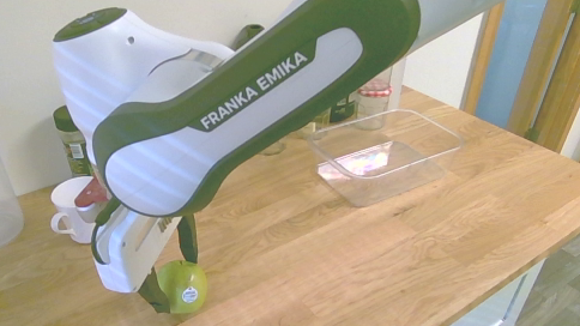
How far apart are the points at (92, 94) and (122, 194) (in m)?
0.11
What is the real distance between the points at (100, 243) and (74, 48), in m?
0.18
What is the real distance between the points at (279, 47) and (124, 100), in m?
0.19
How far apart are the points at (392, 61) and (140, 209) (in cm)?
20.9
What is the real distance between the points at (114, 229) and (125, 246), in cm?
2.0
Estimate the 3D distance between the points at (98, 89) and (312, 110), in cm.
20.6
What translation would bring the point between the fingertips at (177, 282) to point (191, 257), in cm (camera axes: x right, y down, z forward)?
1.4, -3.1, 2.3
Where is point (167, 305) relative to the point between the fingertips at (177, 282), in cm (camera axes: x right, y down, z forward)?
-0.5, 2.1, -4.6
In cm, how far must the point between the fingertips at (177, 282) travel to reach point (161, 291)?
6.6
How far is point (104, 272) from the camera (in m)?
0.48
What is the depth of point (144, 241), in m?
0.51
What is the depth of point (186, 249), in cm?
64.9
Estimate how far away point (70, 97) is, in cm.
42.1
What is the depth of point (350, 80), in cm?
28.8
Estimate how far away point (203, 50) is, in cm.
41.1
